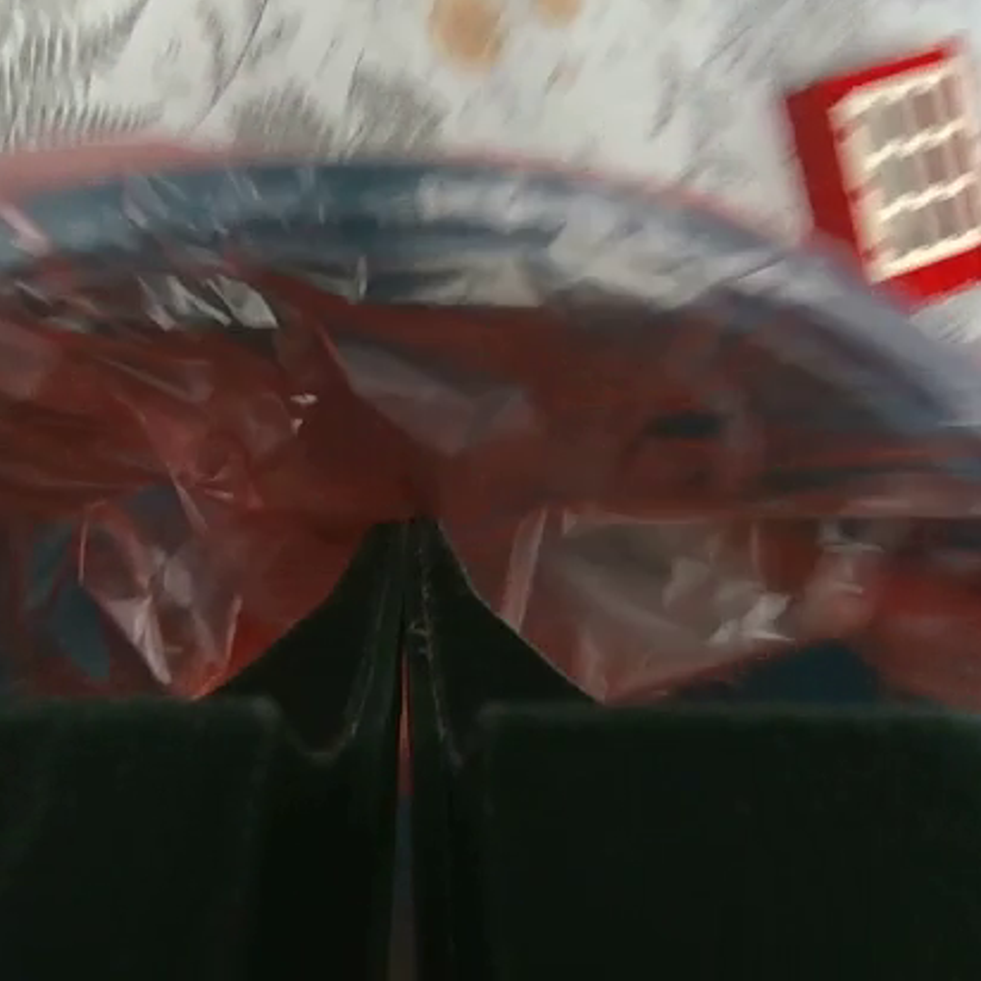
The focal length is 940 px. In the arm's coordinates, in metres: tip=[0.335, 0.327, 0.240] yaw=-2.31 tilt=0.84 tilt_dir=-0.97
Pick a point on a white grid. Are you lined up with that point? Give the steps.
White grid: at (925, 201)
Going straight down, the gripper lands at: (276, 436)
Error right in the picture ≈ 0.255 m
Error up in the picture ≈ 0.092 m
Picture right, in the arm's axes = (cos(yaw), sin(yaw)) = (cos(-2.31), sin(-2.31)) = (-0.674, -0.739)
Picture up, in the arm's axes = (-sin(yaw), cos(yaw)) = (0.739, -0.674)
Move = error right · picture right + error up · picture up = 0.255 · (-0.674, -0.739) + 0.092 · (0.739, -0.674) = (-0.104, -0.250) m
Target = tip + move = (0.335, 0.327) + (-0.104, -0.250) = (0.231, 0.077) m
Length of the move = √((-0.104)² + (-0.250)²) = 0.271 m
Lined up (within 0.02 m)? 0.271 ≥ 0.02, so no
